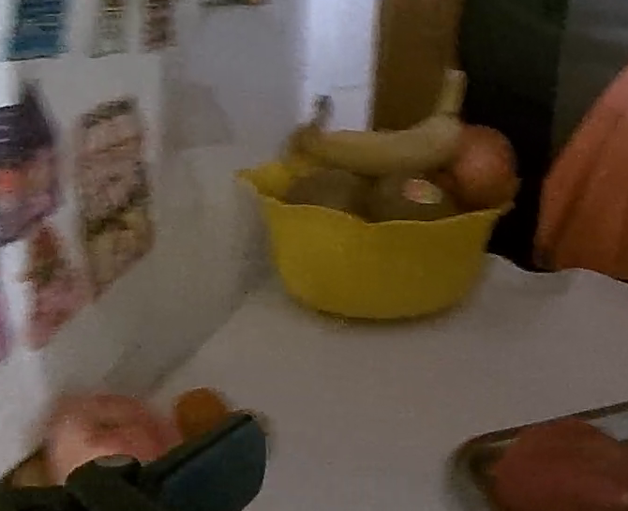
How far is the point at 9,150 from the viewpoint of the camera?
30.3 cm

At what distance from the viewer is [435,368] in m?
0.48

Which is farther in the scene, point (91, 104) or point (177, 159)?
point (177, 159)

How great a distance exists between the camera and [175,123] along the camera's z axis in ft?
1.51

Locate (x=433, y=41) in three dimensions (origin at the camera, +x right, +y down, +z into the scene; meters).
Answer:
(0.104, -0.196, 0.616)

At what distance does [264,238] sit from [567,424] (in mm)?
353

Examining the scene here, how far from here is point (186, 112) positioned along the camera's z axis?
0.47 m

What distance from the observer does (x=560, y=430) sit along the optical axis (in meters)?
0.32

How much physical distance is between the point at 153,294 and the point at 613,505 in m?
0.30

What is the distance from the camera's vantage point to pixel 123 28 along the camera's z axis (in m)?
0.38

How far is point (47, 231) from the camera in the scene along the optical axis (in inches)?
13.29

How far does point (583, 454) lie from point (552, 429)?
0.02 metres

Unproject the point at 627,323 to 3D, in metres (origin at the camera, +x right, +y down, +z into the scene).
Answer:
(0.262, 0.058, 0.547)

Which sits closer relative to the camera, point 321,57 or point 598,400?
point 598,400

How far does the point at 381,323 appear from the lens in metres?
0.55

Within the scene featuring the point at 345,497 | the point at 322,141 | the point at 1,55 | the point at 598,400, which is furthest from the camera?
the point at 322,141

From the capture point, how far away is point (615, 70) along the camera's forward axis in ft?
2.52

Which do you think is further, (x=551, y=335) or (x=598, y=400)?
(x=551, y=335)

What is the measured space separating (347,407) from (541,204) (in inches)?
20.51

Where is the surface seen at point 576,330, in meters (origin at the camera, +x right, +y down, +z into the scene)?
(0.211, 0.062, 0.537)

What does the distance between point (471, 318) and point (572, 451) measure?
255mm

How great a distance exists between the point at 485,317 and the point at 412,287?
88mm

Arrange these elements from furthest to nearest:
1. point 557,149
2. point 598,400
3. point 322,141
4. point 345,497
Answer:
point 557,149
point 322,141
point 598,400
point 345,497
